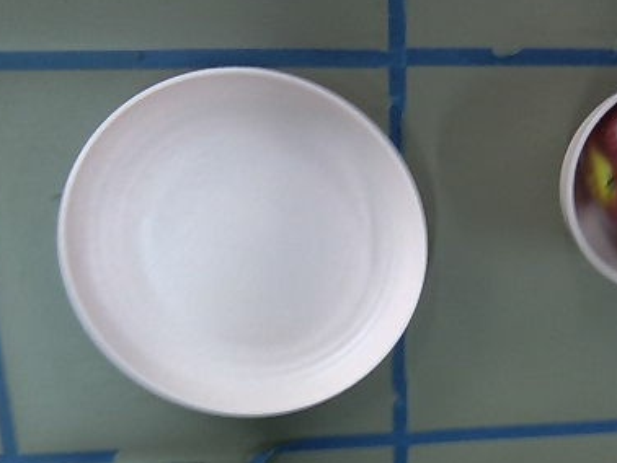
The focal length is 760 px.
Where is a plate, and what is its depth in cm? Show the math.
Position in the image: (242, 220)
Edge pixels: (57, 242), (425, 242)
Size in the image = 425 - 57 = 368 px
Physical size ≈ 19.7 cm
Distance from the camera = focal length × physical size / size in the image = 760 × 19.7 / 368 = 40.7 cm
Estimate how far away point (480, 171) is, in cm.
44.7
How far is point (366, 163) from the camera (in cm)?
42.2
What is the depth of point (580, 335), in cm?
48.2
